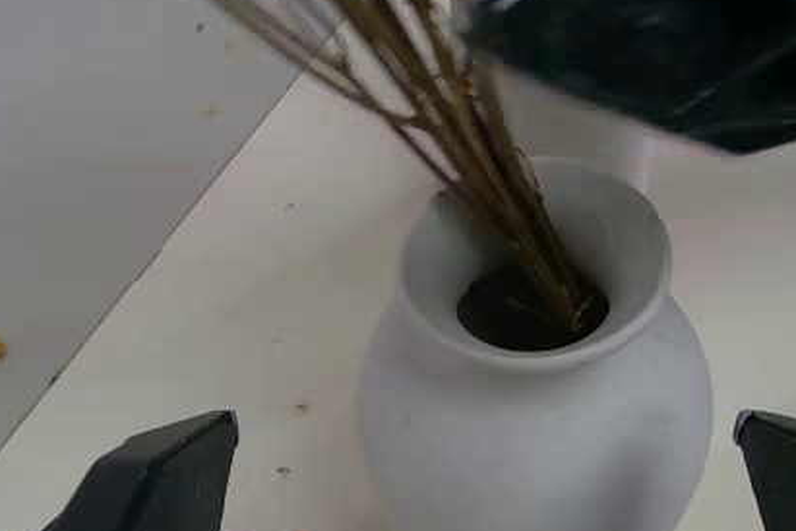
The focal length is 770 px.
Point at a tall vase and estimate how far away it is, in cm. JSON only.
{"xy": [537, 475], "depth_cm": 12.7}
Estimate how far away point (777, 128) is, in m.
0.085
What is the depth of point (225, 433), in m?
0.101
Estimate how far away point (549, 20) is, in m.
0.070
